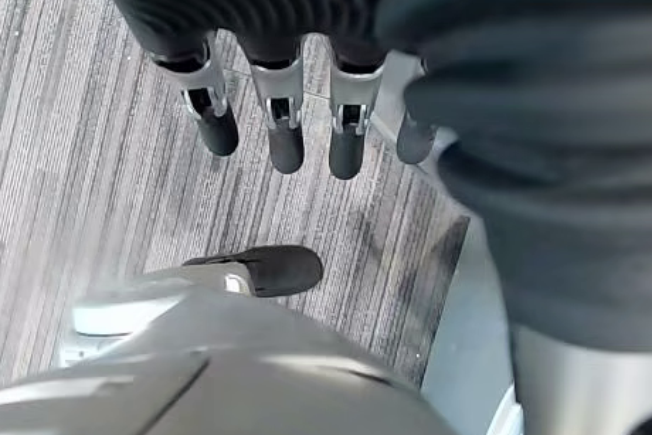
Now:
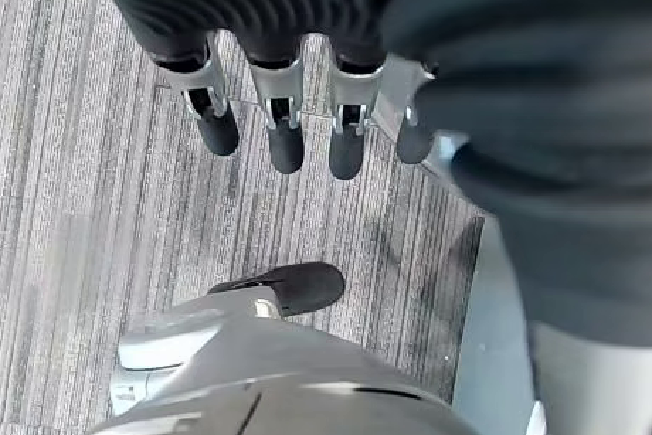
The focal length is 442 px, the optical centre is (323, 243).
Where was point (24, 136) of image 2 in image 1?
[2, 84]
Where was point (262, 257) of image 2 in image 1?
[241, 235]
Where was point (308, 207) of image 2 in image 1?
[293, 188]
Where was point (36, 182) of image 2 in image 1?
[10, 133]
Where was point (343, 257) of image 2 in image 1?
[324, 243]
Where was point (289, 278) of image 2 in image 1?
[266, 259]
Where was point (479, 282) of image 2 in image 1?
[459, 281]
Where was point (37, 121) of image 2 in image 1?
[17, 69]
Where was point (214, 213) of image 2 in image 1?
[195, 184]
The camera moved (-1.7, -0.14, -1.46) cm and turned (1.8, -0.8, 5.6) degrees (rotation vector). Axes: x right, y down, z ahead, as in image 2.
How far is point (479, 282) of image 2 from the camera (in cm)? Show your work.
Same point in image 1: (459, 281)
Lens distortion: small
Corrected for the turn = (459, 281) rotated by (-1.8, 0.8, -5.6) degrees = (470, 281)
Disparity in x = 470 - 479 = -9 px, too small to triangulate
Depth by eye ~ 60.0 cm
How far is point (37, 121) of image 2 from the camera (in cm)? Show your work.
Same point in image 1: (17, 69)
Lens distortion: small
Corrected for the turn = (17, 69) rotated by (-1.8, 0.8, -5.6) degrees = (15, 116)
Disparity in x = 15 - 37 = -22 px
Pixels from centre = 15 - 323 = -308 px
Depth = (focal length * move right - pixels from centre * move ahead) / disparity = (442 * (-1.7) - (-308) * (-1.46)) / (-22) = (-751.4 - 449.68) / (-22) = -1201.08 / (-22) = 54.6 cm
